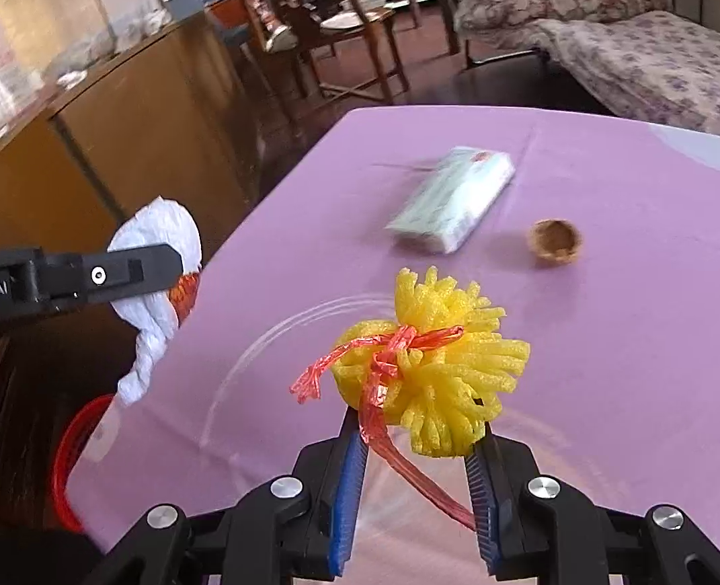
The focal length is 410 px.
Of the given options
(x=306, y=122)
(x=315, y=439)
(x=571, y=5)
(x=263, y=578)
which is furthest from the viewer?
(x=306, y=122)

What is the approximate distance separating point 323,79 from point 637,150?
221.6 centimetres

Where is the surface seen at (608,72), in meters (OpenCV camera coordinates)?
(0.579, -0.545, 0.766)

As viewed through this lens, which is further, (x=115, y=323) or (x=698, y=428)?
(x=115, y=323)

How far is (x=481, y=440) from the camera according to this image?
93mm

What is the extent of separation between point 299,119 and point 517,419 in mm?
1615

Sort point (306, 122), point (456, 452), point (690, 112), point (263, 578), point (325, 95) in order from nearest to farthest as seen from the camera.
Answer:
point (263, 578) < point (456, 452) < point (690, 112) < point (306, 122) < point (325, 95)

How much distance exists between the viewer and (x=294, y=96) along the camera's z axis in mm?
2068

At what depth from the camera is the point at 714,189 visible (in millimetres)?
218

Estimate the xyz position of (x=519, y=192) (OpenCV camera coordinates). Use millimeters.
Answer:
(112, -73, 275)

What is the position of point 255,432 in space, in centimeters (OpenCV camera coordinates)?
(-6.0, 7.6, 21.7)

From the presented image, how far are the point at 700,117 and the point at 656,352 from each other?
727mm

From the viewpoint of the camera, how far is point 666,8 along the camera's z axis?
0.988 metres

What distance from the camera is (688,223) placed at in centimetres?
20.8

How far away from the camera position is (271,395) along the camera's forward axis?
23.0cm

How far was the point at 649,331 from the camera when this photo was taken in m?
0.176

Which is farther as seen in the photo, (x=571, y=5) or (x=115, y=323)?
(x=571, y=5)

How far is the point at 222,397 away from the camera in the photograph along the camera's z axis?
241mm

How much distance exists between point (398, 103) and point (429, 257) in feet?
5.135

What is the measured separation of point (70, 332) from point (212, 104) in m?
0.795

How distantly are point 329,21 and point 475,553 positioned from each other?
1.611m

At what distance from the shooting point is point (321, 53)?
8.367ft

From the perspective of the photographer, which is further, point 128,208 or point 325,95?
point 325,95
